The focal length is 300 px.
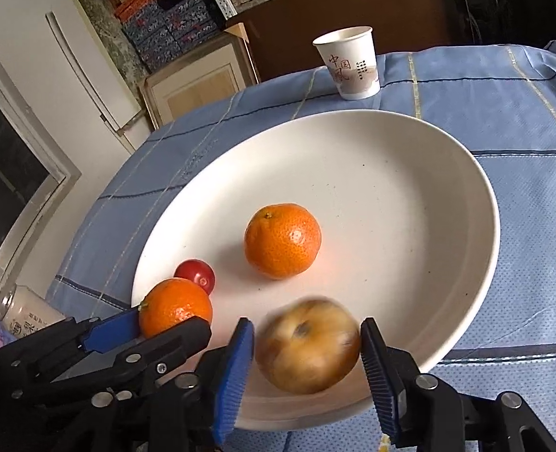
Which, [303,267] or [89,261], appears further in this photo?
[89,261]

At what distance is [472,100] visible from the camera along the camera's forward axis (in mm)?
250

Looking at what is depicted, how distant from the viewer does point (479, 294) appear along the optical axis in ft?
0.327

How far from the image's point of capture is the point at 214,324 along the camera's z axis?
0.625 feet

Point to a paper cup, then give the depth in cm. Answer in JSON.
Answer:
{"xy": [348, 63], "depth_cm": 29.8}

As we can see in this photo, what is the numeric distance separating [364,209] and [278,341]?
125mm

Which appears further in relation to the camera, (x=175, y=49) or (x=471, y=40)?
(x=175, y=49)

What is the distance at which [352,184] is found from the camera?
224 millimetres

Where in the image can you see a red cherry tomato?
(195, 273)

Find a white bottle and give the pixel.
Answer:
(33, 316)

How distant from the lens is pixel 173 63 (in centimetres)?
123.6

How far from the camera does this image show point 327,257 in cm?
19.0

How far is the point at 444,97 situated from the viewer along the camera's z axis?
10.66 inches

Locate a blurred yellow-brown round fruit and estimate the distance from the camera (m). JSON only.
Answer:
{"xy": [308, 350], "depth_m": 0.105}

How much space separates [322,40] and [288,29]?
0.878 meters

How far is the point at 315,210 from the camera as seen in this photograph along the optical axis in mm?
224

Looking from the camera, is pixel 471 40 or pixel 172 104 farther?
pixel 172 104

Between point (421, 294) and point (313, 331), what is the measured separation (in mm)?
69

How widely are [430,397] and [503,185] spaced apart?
0.598ft

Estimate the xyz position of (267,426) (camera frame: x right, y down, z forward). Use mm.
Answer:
(-7, 83, 103)

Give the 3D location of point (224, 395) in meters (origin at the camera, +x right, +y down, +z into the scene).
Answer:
(-0.016, 0.047, 0.072)

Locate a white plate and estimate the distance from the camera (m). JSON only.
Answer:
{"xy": [401, 188], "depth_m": 0.200}
